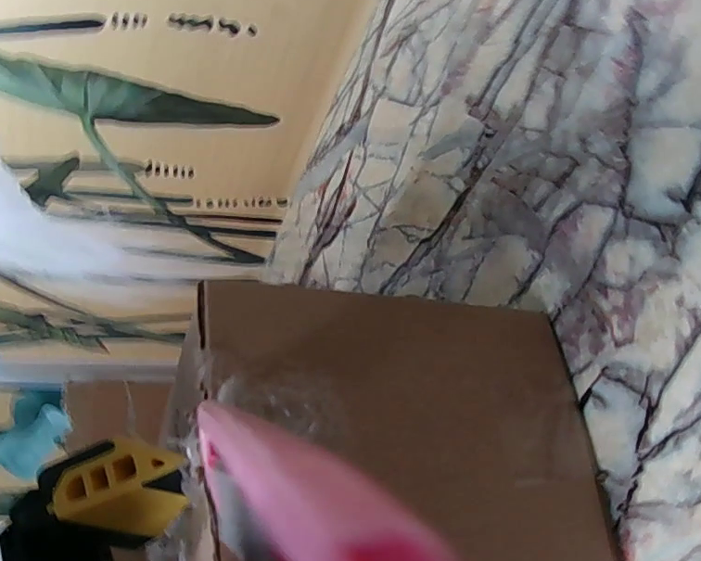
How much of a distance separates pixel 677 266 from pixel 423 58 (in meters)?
0.263

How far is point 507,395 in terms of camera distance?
247 millimetres

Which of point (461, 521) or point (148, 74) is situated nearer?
point (461, 521)

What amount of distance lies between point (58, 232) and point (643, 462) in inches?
26.53

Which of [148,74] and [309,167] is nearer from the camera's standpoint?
[148,74]

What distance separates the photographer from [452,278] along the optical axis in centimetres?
37.4

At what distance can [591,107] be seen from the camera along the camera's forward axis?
267mm

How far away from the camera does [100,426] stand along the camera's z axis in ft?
1.602

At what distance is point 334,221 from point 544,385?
327 mm

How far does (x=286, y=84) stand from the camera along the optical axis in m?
0.594

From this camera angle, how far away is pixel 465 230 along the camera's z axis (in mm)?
363

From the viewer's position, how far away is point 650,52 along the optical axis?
0.757ft

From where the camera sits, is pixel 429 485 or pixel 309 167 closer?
pixel 429 485

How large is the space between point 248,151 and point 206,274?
0.218m

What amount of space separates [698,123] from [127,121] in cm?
53.3

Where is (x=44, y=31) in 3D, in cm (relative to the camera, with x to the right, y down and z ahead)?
(-27.0, -23.5, 47.8)

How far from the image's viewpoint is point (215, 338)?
8.37 inches

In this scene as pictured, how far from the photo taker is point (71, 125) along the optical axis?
0.574 m

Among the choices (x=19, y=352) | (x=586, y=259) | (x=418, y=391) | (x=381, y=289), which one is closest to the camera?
(x=418, y=391)

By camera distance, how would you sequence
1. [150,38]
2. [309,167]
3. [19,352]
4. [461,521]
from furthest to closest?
[19,352] > [309,167] > [150,38] > [461,521]

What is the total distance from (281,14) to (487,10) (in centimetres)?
24.2

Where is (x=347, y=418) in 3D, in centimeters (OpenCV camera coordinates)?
(-0.1, 4.8, 21.3)

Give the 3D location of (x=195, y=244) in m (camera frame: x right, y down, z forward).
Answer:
(-0.193, -0.047, 0.763)
